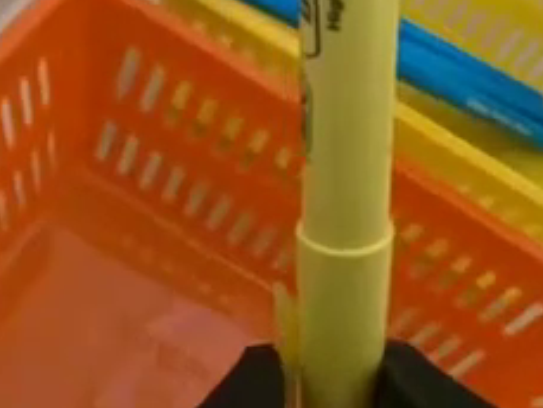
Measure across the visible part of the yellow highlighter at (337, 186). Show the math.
Physical span ≈ 1.0 cm
Endpoints: (301, 185), (389, 189)
Span in pixels = √((389 - 301)² + (189 - 185)²) = 88 px
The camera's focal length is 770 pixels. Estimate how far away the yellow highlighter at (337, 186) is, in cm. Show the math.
Distance = focal length × physical span / span in pixels = 770 × 1.0 / 88 = 8.8 cm
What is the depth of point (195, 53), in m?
0.17
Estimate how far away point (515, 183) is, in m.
0.18
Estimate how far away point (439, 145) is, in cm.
17.8
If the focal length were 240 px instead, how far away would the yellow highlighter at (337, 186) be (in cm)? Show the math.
Distance = focal length × physical span / span in pixels = 240 × 1.0 / 88 = 2.7 cm
